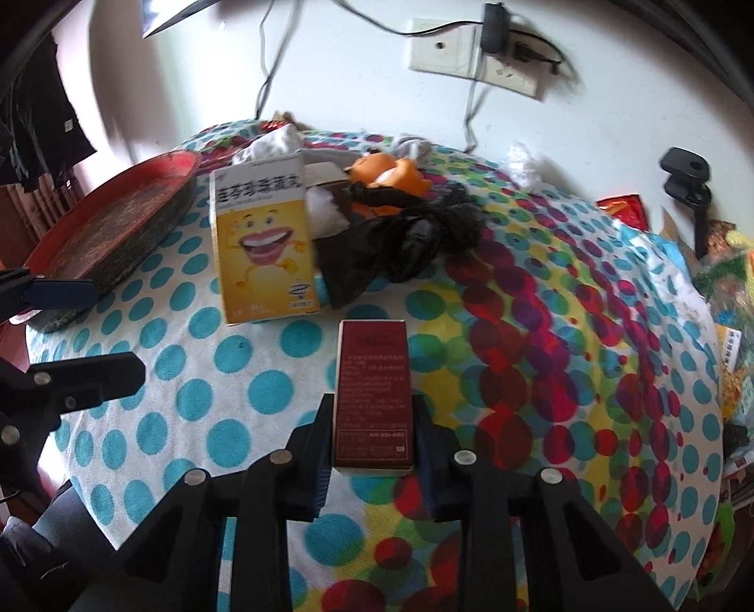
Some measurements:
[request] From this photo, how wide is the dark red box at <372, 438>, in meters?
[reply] 0.027 m
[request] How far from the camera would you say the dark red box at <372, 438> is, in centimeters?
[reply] 9.2 cm
